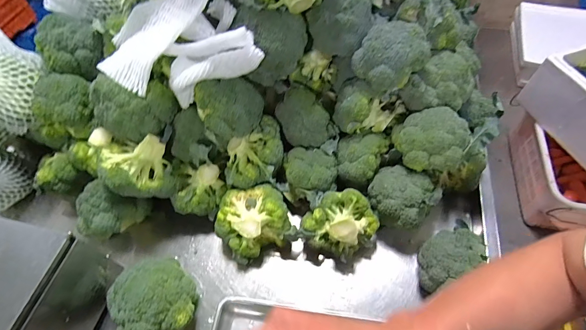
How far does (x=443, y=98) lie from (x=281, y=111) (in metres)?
0.277

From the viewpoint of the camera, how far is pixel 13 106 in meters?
0.567

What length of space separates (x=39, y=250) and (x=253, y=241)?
0.297 m

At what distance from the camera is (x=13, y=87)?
0.564m

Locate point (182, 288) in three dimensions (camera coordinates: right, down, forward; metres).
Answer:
(-0.172, 0.193, 0.497)

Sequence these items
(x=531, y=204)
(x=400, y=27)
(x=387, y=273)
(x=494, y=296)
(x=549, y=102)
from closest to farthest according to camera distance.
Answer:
(x=494, y=296) → (x=400, y=27) → (x=387, y=273) → (x=549, y=102) → (x=531, y=204)

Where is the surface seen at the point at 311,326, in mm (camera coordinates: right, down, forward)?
(17, 147, 292)

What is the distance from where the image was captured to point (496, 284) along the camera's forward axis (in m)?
0.313

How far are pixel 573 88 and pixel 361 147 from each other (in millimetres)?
1073

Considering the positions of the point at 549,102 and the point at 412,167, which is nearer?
the point at 412,167

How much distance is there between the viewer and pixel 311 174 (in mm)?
545

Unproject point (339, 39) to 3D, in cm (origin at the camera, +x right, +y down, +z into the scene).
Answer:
(7.6, -20.5, 52.2)

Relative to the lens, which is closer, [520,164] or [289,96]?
[289,96]

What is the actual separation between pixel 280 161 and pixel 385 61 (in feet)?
0.773

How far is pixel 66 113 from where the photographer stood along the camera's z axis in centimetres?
55.8

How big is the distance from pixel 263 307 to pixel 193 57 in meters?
0.365

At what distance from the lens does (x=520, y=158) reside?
1.424m

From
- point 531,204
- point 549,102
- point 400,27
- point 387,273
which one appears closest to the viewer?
point 400,27

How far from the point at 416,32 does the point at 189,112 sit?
39.4 centimetres

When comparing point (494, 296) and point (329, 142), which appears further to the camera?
point (329, 142)

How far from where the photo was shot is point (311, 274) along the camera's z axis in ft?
1.776

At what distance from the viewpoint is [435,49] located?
56.0 centimetres

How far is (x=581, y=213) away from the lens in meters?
1.143
